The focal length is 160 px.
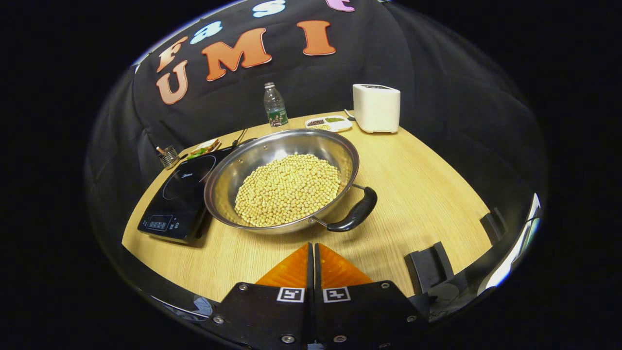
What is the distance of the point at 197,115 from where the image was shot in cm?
62.0

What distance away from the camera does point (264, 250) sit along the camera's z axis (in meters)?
0.18

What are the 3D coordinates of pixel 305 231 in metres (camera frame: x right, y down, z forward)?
(-0.008, 0.080, 0.200)

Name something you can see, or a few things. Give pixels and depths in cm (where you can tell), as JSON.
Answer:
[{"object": "counter", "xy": [427, 194], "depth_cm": 20.9}, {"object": "pot", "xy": [282, 187], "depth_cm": 25.4}, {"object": "induction cooktop", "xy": [177, 201]}]

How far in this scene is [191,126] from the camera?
0.65 meters

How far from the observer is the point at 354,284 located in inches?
2.87

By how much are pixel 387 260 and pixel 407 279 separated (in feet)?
0.13

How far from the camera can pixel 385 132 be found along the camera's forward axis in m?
0.42

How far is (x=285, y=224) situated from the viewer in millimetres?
145

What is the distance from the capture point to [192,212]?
0.667 feet

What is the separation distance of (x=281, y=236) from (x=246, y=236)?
0.188ft

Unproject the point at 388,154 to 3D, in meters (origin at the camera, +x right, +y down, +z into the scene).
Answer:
(0.176, -0.063, 0.321)

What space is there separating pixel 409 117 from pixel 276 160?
0.82 m

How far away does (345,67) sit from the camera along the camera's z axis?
564 millimetres

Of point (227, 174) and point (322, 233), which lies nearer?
point (322, 233)

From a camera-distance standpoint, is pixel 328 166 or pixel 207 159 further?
pixel 207 159

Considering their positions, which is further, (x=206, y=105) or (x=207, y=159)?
(x=206, y=105)

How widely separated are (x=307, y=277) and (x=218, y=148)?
0.67m
